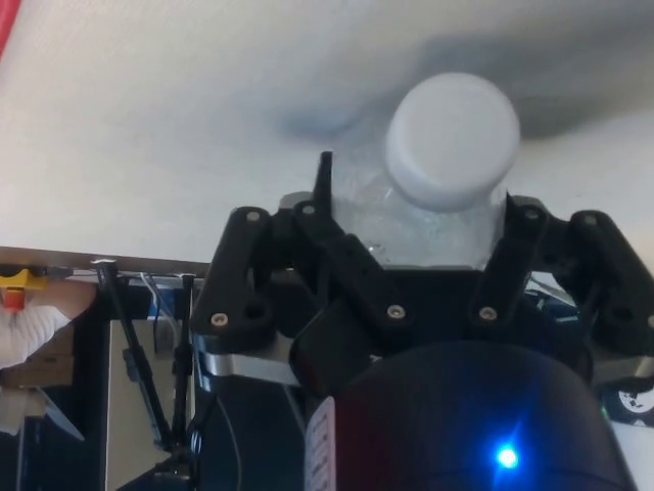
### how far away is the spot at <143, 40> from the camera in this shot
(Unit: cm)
The z-distance from the camera to the spot at <143, 40> is 17.1cm.

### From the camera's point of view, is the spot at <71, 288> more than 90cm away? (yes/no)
Yes.

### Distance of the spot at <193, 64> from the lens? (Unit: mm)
Measured from the camera, the spot at <193, 64> is 186mm away.

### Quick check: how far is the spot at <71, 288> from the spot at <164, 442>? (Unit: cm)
A straight line from the spot at <71, 288> to the spot at <164, 442> would be 93.8cm long.

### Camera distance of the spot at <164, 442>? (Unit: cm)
Along the camera's viewing axis, the spot at <164, 442> is 106.7cm out.

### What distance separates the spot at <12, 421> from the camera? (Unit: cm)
From the viewpoint of this photo, the spot at <12, 421> is 320.1cm away.

